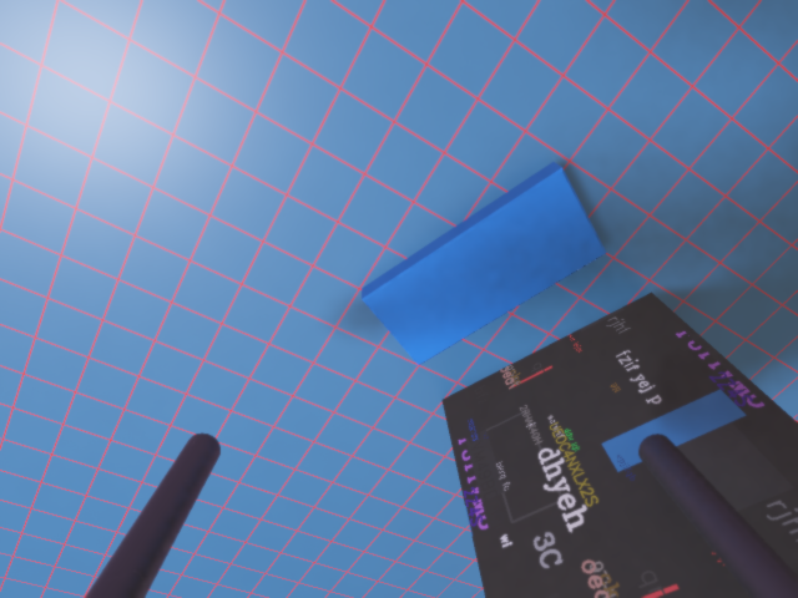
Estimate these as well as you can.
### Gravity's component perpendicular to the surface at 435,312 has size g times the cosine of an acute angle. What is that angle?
0°

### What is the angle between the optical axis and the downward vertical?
29°

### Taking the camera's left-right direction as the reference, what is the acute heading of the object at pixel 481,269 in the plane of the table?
35°

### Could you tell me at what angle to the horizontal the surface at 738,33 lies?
0°

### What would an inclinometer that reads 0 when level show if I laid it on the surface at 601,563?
90°

